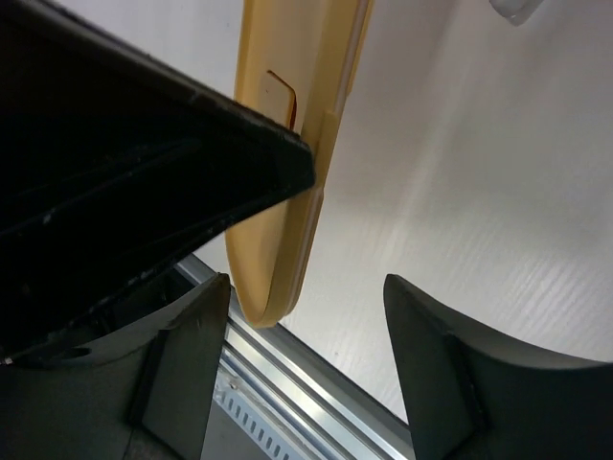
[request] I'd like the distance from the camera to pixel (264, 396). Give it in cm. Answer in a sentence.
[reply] The depth of pixel (264, 396) is 34.2 centimetres.
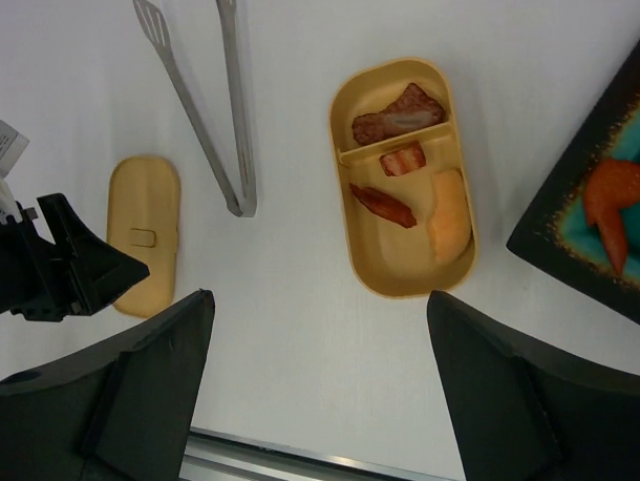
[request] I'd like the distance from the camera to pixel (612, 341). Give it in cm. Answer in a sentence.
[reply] The depth of pixel (612, 341) is 30.4 centimetres.
